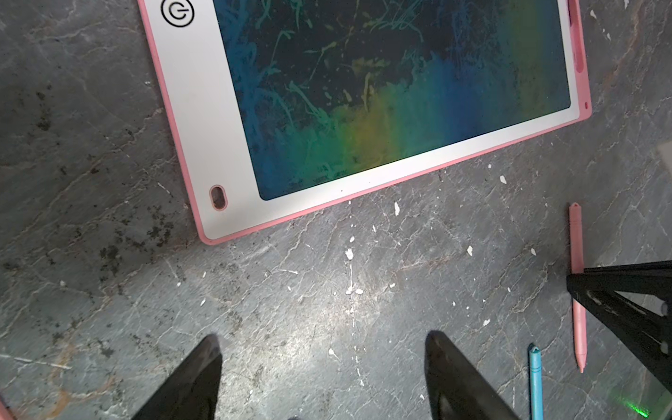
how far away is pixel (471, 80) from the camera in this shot 19.0 cm
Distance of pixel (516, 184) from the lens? 21.7 cm
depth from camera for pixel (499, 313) 21.9 cm
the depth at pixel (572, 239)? 24.4 cm
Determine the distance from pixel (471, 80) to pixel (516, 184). 7.4 cm
